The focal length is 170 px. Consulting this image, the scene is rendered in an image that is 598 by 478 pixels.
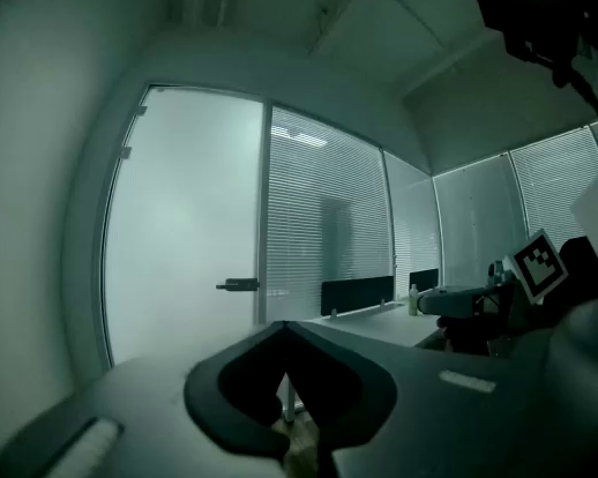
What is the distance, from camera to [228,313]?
2.884 ft

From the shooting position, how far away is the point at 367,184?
1.484m

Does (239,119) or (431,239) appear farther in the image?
(431,239)

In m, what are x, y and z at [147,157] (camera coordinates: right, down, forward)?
(-0.863, -0.473, 0.734)

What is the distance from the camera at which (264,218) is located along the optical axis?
40.11 inches

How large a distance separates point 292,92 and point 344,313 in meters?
1.764

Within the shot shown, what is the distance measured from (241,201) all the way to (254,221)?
139 millimetres

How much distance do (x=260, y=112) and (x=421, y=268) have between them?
2.171 metres

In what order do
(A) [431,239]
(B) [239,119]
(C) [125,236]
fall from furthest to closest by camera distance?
(A) [431,239] > (B) [239,119] > (C) [125,236]

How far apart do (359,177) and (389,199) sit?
1.320ft

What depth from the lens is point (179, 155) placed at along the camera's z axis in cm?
82.4

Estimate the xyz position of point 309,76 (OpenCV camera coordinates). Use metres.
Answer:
(0.130, -1.516, 1.277)

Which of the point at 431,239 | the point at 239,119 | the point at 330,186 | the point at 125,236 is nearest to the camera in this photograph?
the point at 125,236

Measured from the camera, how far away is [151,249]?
729 mm

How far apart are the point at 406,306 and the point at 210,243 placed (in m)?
1.492

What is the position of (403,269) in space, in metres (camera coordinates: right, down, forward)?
(1.021, 0.298, 1.568)

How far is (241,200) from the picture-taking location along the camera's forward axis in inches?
38.40

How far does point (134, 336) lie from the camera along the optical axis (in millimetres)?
628

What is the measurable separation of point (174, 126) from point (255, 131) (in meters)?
0.530

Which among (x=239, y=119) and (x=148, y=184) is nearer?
(x=148, y=184)

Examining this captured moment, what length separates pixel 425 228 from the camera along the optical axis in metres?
1.862

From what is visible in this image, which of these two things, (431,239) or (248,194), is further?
(431,239)

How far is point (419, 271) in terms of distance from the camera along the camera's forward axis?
166.0 centimetres
